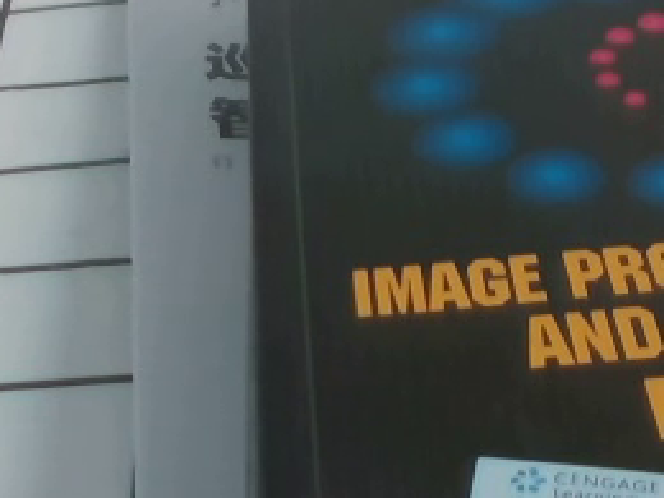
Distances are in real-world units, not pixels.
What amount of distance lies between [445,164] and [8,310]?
14.1 cm

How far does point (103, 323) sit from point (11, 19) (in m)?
0.154

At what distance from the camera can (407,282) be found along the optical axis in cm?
25.6

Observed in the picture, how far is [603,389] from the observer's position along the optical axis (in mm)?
232

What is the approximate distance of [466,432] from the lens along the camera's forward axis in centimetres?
22.8

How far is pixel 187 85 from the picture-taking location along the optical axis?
416 millimetres

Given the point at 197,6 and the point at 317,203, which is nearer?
the point at 317,203

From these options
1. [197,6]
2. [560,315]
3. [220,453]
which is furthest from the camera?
[197,6]

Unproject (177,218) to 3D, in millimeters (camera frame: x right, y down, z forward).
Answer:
(-37, -7, 372)

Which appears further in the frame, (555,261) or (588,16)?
(588,16)

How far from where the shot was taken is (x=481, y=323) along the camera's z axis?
0.809 feet

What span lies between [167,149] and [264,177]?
0.116 metres

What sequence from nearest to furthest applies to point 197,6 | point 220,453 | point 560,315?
point 560,315
point 220,453
point 197,6

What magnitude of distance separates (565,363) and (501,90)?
0.078m

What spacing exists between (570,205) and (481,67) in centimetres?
4.8

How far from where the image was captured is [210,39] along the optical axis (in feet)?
1.421

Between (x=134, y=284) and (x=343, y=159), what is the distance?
0.288 ft

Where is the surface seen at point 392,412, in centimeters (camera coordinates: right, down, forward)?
(0.9, 2.5, 23.3)

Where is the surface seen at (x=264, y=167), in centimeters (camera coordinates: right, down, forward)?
(-1.2, -1.5, 28.6)

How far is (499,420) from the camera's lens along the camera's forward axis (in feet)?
0.752

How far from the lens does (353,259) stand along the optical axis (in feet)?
0.862

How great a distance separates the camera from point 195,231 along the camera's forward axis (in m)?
0.368
